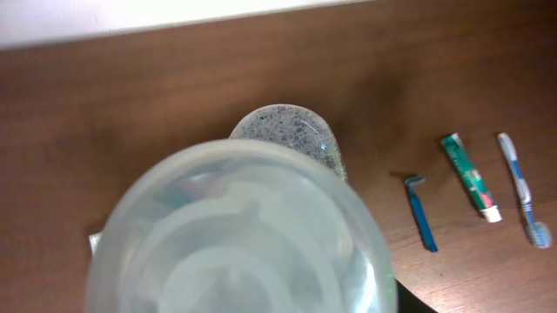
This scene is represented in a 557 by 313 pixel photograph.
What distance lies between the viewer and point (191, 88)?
42.5 centimetres

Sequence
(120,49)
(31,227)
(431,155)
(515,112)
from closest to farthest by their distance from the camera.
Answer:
1. (31,227)
2. (120,49)
3. (431,155)
4. (515,112)

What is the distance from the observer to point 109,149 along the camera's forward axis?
390 mm

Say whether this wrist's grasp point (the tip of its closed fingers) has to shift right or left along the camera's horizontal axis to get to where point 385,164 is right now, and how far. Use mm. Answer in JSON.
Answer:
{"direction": "right", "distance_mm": 167}

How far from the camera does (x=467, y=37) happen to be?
0.52 m

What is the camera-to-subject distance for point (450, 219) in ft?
1.43

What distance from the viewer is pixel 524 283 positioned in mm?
430

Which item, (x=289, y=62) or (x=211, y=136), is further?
(x=289, y=62)

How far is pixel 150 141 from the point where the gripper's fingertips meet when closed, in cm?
35.9

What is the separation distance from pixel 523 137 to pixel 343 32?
0.36 m

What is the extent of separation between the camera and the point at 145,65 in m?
0.42

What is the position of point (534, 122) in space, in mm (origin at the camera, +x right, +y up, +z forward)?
(453, 62, 496)

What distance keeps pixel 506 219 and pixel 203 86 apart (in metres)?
0.52

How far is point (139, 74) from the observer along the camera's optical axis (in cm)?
41.9

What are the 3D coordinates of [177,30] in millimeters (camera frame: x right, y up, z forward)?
(-160, 199, 443)

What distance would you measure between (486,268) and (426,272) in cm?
9.9

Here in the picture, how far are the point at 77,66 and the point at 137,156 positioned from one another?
16.6 cm

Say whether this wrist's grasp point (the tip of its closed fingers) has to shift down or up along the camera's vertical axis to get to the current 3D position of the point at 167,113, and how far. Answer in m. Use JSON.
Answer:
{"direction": "up", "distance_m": 0.098}

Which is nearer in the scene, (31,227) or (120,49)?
(31,227)

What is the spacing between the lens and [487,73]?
1.656 feet

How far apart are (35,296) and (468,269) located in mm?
590

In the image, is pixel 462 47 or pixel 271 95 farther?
pixel 462 47

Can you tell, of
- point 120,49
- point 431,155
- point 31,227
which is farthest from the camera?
point 431,155

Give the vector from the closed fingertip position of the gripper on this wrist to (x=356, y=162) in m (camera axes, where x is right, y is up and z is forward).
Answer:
(0.120, 0.026, 0.340)

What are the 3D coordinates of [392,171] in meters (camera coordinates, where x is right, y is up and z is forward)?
(0.177, -0.023, 0.440)

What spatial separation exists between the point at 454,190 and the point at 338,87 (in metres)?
0.25

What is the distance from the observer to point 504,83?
19.88 inches
